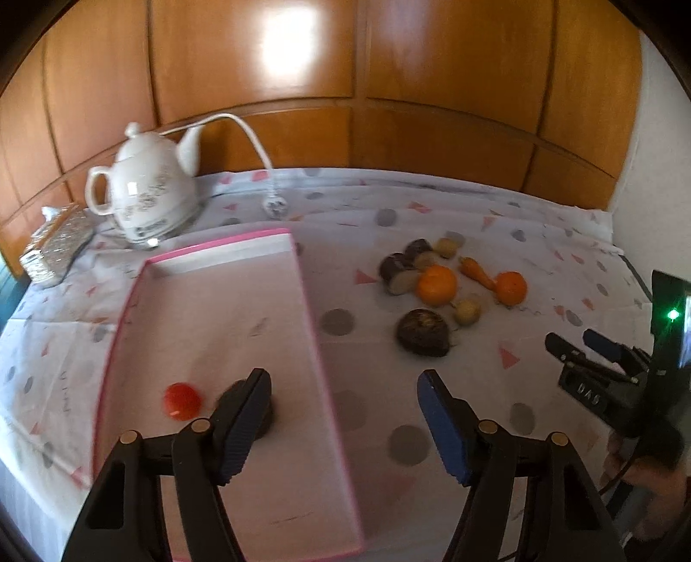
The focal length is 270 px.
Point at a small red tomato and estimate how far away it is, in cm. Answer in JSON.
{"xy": [181, 399], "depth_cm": 15.1}
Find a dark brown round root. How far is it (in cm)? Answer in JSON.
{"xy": [423, 332], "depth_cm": 20.2}
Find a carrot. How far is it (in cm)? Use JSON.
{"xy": [469, 266], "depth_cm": 28.6}
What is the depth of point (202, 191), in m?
0.41
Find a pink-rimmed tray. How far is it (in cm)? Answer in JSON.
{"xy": [214, 311], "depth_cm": 23.5}
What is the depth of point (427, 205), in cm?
40.2
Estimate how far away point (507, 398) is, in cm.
18.2
